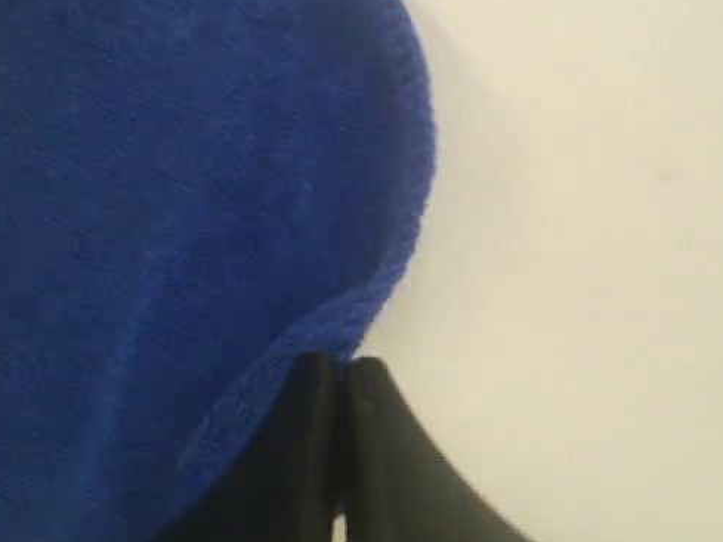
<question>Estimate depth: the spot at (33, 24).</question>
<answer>17 centimeters</answer>
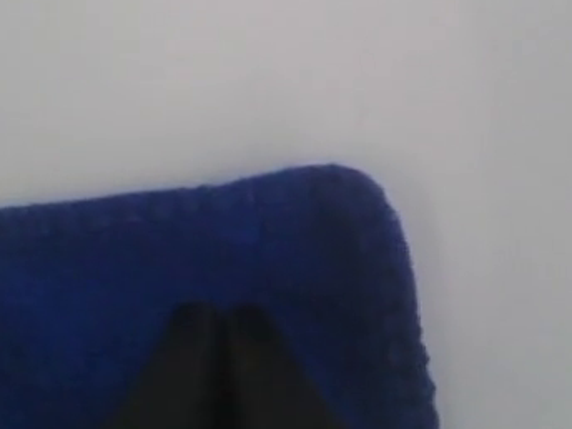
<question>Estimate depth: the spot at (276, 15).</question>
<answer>13 centimeters</answer>
